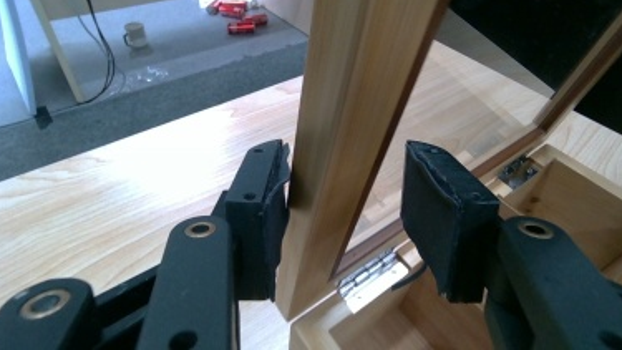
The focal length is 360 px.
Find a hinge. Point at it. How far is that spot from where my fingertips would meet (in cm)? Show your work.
Where the fingertips would meet: pixel (344, 174), depth ≈ 11.4 cm
Hinge: pixel (374, 279), depth ≈ 18.1 cm
Ahead = object depth - fingertip depth = 18.1 - 11.4 = 6.7 cm
Right of the fingertips ≈ 2.1 cm
Down from the fingertips ≈ 5.7 cm
Total distance = √(ahead² + right² + down²) = √(6.7² + 2.1² + 5.7²) = 9.0 cm
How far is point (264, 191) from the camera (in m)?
0.076
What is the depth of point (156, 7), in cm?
213.6
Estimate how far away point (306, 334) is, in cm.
15.8
